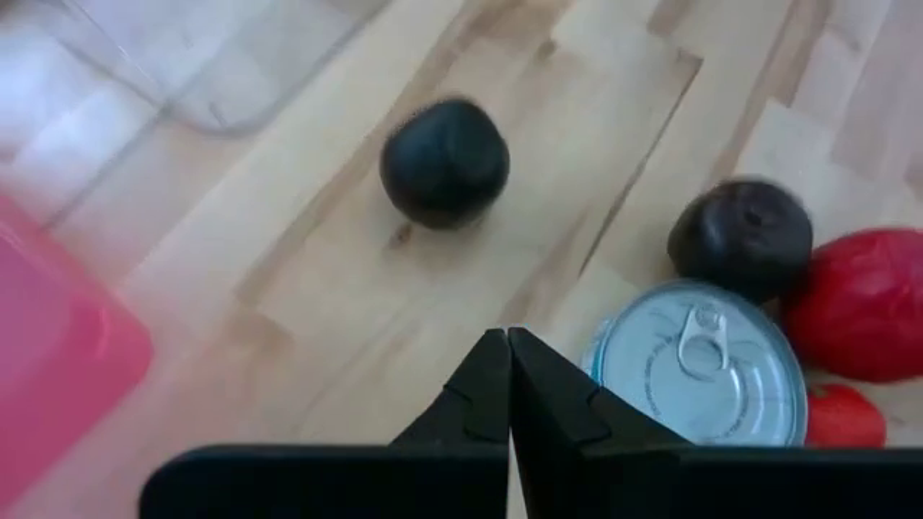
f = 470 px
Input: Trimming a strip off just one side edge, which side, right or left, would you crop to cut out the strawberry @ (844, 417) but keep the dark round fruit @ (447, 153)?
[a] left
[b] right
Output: [b]
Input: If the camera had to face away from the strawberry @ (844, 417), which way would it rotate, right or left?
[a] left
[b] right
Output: [a]
